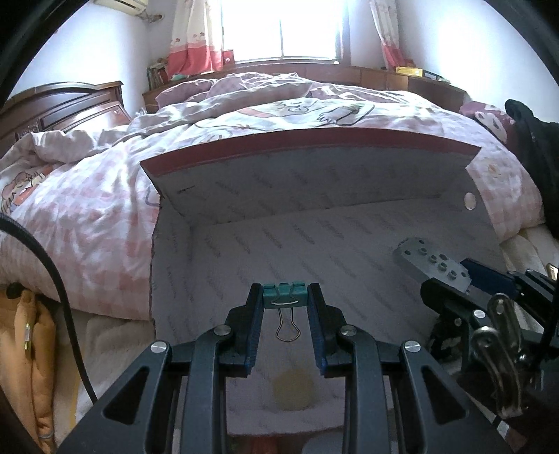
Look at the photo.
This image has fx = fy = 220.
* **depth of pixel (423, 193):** 19.0cm
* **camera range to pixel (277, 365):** 13.6cm
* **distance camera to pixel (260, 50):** 181.9cm
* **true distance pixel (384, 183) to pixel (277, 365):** 17.1cm
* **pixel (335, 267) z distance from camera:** 16.9cm
